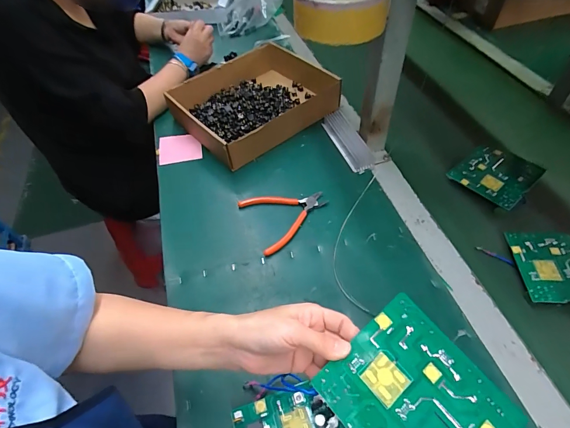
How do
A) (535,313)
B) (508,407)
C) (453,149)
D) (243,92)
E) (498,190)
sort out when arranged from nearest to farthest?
1. (508,407)
2. (535,313)
3. (498,190)
4. (453,149)
5. (243,92)

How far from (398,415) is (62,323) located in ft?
0.903

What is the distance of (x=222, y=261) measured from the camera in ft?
1.749

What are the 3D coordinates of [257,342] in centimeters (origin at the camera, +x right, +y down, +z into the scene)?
(-2.3, 10.5, 27.9)

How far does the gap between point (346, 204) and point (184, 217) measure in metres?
0.285

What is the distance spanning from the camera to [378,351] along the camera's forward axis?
0.285 meters

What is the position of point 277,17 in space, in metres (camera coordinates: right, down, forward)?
(-0.024, -0.594, 1.033)

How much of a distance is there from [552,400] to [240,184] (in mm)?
543

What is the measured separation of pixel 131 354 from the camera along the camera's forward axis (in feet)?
1.012

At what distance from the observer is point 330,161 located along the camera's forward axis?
0.656m

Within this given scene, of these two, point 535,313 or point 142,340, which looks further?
point 535,313

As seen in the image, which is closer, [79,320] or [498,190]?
[79,320]

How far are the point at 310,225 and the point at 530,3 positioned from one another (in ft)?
3.079

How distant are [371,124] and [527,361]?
41.7cm

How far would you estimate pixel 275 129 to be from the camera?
65.1cm

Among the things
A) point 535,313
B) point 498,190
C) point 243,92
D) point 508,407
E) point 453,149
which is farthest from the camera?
point 243,92

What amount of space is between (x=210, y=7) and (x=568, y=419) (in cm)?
127.0

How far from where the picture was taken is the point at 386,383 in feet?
0.896

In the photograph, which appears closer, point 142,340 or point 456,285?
point 142,340

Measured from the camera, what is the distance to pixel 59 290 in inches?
11.02

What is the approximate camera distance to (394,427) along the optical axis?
0.846 feet

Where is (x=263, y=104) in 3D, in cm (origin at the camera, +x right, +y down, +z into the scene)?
(-4.7, -23.3, 72.6)

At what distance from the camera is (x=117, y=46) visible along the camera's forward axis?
82.0cm
